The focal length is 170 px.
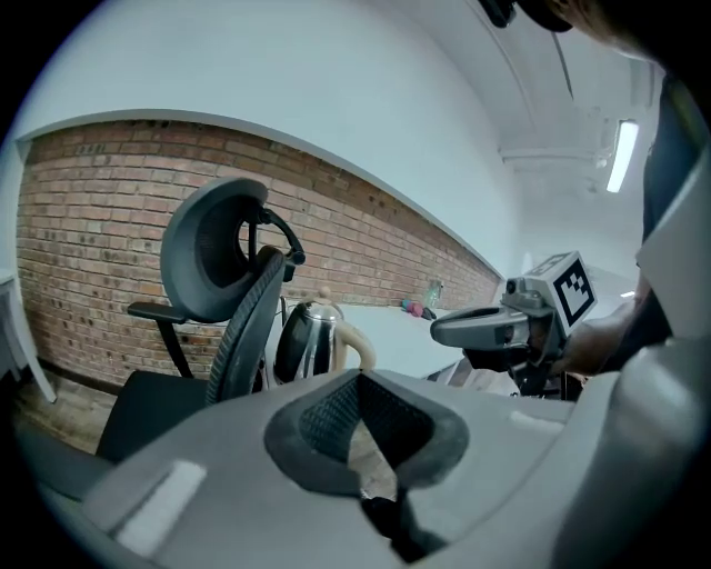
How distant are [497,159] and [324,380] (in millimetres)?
2688

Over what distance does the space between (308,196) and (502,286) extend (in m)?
3.681

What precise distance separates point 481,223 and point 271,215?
1910 mm

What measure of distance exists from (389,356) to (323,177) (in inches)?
32.77

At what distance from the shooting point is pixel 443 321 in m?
0.180

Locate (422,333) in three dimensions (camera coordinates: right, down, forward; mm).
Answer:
(326, 261, 822)

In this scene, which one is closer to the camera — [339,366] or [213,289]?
[213,289]

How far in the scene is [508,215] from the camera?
193.5 centimetres

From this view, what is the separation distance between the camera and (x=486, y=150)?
1.245 metres

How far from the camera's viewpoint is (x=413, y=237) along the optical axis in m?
1.141

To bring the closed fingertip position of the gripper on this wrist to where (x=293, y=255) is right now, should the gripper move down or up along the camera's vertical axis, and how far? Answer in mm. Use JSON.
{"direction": "up", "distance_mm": 106}

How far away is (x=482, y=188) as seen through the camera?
133.0 cm

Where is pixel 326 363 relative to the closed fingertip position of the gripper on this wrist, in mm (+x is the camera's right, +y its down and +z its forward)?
(-74, 101, 191)

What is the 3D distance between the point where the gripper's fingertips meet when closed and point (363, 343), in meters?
0.182

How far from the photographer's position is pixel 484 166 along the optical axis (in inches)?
50.49

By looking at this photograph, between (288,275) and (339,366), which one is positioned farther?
(339,366)

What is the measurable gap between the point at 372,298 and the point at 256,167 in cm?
94.5

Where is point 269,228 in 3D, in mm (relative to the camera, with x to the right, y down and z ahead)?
(-396, -244, 659)

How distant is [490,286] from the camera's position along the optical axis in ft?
8.205

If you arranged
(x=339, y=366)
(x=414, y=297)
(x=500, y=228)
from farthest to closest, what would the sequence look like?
1. (x=500, y=228)
2. (x=414, y=297)
3. (x=339, y=366)

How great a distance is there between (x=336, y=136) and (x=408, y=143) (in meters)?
0.452

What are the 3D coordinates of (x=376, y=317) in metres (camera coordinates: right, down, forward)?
(0.087, 0.182, 0.896)

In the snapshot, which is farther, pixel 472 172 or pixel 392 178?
pixel 472 172

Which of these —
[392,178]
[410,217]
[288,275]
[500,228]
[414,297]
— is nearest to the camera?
[288,275]

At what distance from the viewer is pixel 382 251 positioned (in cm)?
102.7

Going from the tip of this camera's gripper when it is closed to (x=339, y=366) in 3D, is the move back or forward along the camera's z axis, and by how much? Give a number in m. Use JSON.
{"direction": "forward", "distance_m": 0.197}

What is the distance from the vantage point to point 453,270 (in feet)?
5.185
